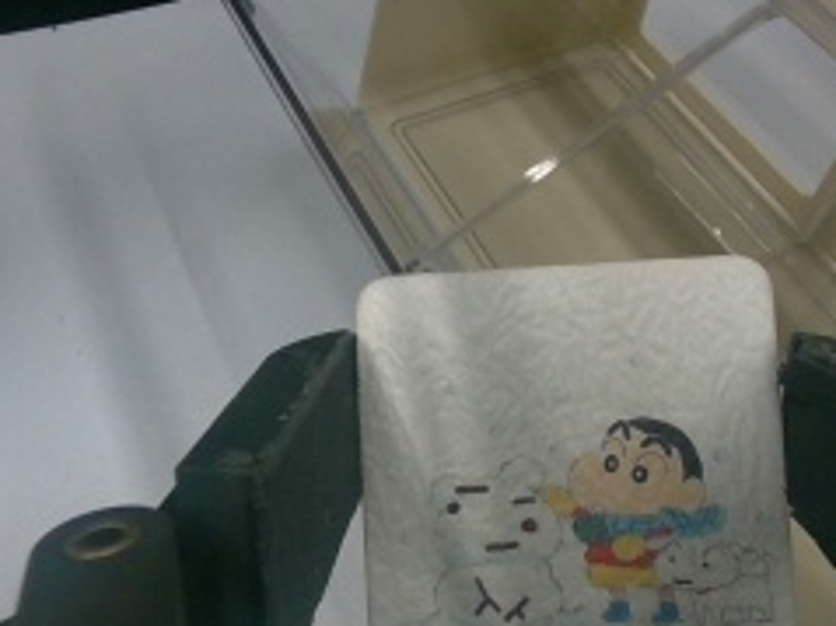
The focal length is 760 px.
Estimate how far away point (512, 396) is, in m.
0.088
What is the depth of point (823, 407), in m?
0.082
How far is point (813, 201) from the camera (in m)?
0.264
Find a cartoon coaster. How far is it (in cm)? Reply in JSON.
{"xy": [575, 508], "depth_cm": 8.4}
